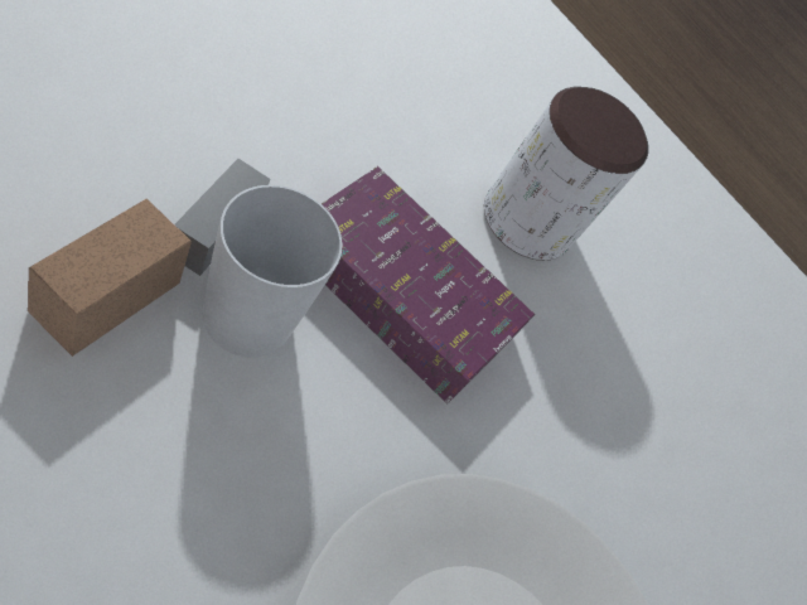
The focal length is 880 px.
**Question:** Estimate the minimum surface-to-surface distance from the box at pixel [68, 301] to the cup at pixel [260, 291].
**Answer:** ~0.6 in

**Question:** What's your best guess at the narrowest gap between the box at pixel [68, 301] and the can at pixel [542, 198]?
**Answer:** ~9.1 in

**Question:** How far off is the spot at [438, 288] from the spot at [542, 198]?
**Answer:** ~4.0 in

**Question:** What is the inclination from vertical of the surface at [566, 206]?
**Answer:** ~0°

